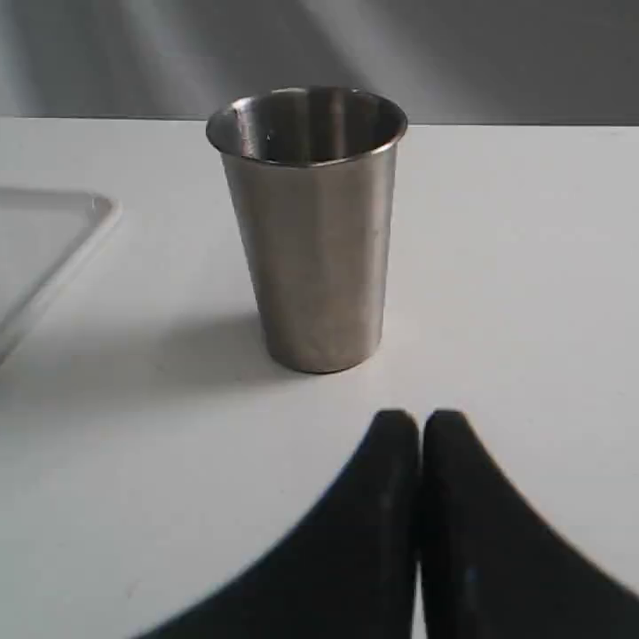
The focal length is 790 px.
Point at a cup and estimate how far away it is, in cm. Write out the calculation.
Pixel: (303, 140)
Endpoints: (295, 88), (371, 354)
Apparent span = √((371 − 295)² + (354 − 88)²) = 277 px
Physical span ≈ 14.0 cm
Depth = focal length × physical span ÷ apparent span = 790 × 14.0 ÷ 277 = 39.9 cm
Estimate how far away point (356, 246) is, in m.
0.363
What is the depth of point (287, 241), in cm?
35.3
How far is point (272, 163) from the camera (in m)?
0.326
